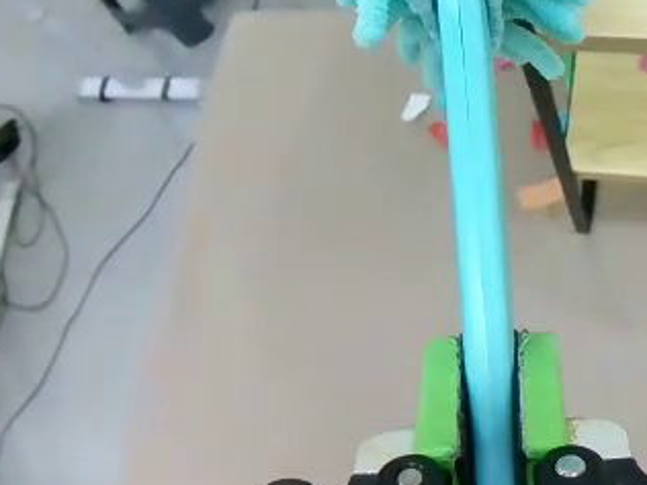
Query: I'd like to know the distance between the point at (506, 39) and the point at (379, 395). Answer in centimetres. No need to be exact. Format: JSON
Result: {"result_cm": 50}
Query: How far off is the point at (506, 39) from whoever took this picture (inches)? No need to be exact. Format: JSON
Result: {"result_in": 6}
